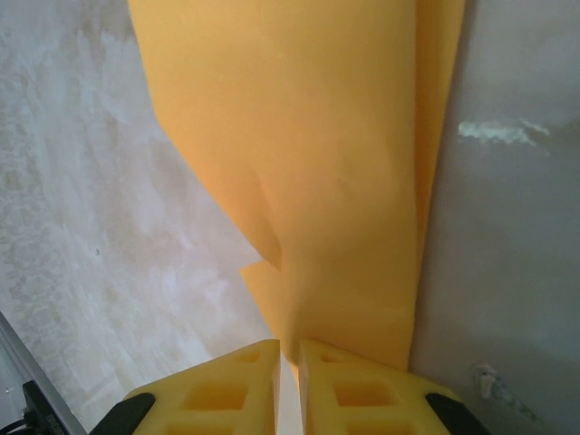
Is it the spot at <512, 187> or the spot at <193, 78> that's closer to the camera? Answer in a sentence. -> Looking at the spot at <512, 187> and the spot at <193, 78>, what sits nearer the lens is the spot at <512, 187>.
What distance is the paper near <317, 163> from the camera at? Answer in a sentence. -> The distance between the lens and the paper near <317, 163> is 77 millimeters.
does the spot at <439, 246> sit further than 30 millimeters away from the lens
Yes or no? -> yes
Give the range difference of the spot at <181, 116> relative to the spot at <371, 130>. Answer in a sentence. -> The difference in camera distance, the spot at <181, 116> minus the spot at <371, 130>, is 37 millimeters.
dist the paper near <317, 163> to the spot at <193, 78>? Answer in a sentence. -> A straight line from the paper near <317, 163> to the spot at <193, 78> would be 45 millimeters long.
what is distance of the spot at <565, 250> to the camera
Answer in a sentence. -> Seen from the camera, the spot at <565, 250> lies at a depth of 52 millimeters.
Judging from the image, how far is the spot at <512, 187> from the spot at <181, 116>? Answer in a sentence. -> distance from the spot at <512, 187> to the spot at <181, 116> is roughly 86 millimeters
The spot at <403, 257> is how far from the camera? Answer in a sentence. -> As far as I can tell, the spot at <403, 257> is 70 millimeters from the camera.
